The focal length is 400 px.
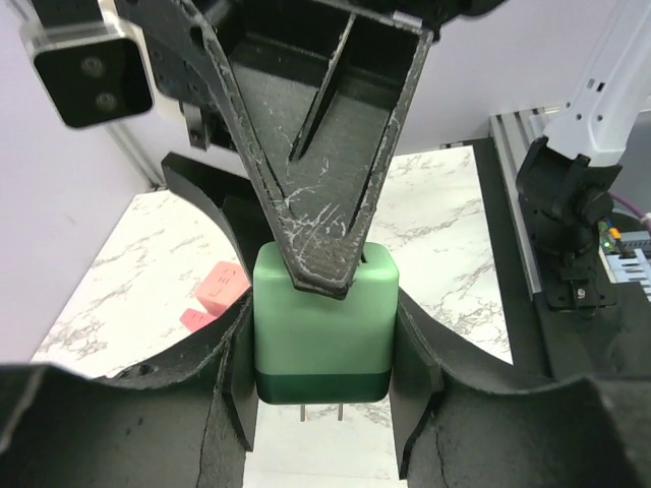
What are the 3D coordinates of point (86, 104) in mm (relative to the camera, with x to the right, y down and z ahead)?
(-113, -65, 182)

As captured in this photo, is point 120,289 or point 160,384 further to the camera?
point 120,289

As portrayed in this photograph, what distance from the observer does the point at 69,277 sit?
2.317 feet

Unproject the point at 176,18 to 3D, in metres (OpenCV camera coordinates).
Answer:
(-0.046, -0.067, 0.116)

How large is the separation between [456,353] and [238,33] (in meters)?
0.111

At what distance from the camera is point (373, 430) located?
16.54 inches

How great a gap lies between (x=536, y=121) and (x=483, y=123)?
92 millimetres

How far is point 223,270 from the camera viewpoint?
512 millimetres

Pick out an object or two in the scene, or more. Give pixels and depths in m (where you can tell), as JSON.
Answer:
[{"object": "plug", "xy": [323, 320], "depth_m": 0.107}, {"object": "prongs", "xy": [303, 413]}]

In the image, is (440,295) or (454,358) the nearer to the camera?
(454,358)

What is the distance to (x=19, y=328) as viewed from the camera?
2.028ft

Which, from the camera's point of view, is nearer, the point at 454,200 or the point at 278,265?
the point at 278,265

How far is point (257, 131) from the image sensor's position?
0.350 feet

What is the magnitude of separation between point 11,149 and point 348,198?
748mm

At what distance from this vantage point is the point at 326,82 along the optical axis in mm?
109

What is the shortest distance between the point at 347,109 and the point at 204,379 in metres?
0.082

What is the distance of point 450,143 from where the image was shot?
0.729 meters

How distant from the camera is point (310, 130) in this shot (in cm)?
10.7
